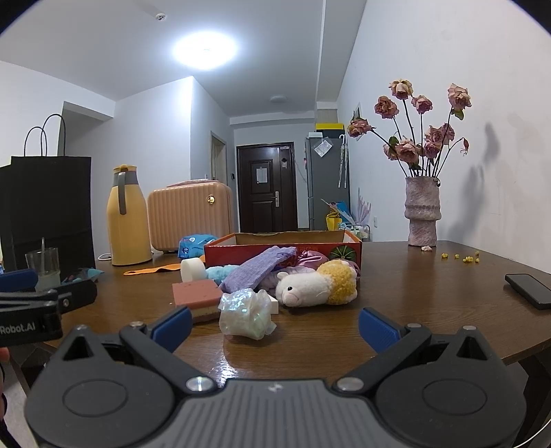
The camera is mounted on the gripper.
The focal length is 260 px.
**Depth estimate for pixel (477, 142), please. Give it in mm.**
Its depth is about 605 mm.

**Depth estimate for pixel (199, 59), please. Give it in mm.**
Its depth is about 2327 mm.

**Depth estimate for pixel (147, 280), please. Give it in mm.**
Its depth is about 520 mm.

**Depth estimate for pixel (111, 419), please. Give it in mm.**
Its depth is about 36 mm.

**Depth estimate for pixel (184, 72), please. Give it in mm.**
Its depth is about 2568 mm.

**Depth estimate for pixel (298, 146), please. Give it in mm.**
Its depth is about 4818 mm.

